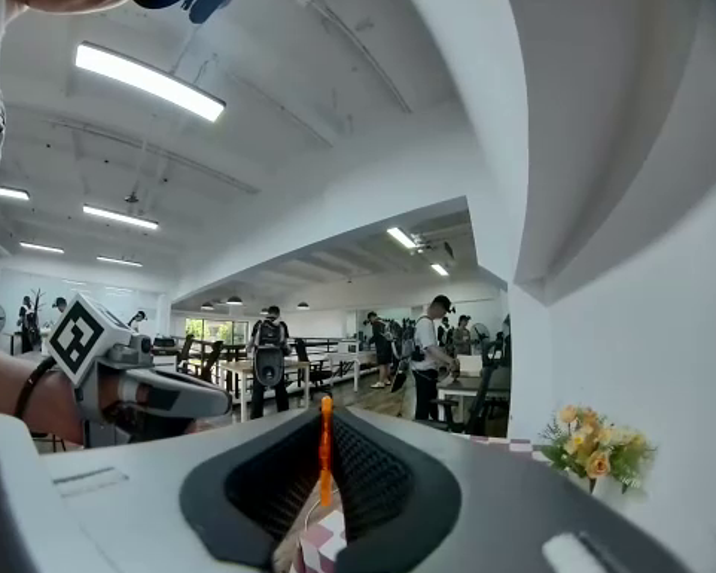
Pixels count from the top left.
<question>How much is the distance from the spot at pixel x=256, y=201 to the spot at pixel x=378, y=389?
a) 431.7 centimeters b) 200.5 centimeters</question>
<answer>a</answer>
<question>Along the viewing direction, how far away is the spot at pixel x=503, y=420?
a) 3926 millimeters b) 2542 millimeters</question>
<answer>b</answer>
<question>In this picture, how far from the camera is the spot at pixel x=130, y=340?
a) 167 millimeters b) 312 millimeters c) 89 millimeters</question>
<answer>a</answer>
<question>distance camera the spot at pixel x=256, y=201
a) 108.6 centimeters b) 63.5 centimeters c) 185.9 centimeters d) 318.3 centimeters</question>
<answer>d</answer>
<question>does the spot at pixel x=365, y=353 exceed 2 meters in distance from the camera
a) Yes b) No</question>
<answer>a</answer>
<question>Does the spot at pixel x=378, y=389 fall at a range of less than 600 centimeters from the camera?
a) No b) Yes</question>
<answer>b</answer>
